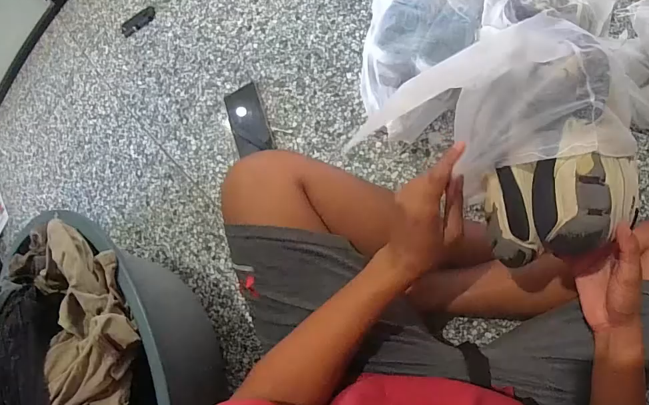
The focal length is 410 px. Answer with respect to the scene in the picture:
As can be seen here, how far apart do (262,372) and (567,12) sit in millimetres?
726

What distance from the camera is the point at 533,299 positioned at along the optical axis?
0.51 metres

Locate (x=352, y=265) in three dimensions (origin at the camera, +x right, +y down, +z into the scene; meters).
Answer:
(0.036, 0.081, 0.526)

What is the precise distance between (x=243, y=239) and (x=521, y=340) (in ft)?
1.34

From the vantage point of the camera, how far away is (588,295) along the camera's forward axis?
36.1cm

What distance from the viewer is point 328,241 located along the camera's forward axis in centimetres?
52.8

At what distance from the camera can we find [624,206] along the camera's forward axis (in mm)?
299

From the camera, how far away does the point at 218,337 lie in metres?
0.75

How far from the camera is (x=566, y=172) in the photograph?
1.056ft

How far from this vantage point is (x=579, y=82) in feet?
1.03

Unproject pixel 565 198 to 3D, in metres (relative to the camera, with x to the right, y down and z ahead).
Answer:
(0.214, -0.006, 0.322)

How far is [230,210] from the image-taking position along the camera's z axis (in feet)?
1.82

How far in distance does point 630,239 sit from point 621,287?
0.163ft

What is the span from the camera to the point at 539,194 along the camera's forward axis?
34.8cm

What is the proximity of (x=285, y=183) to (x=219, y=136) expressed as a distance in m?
0.35

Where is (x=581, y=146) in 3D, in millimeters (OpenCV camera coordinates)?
(223, -54, 309)
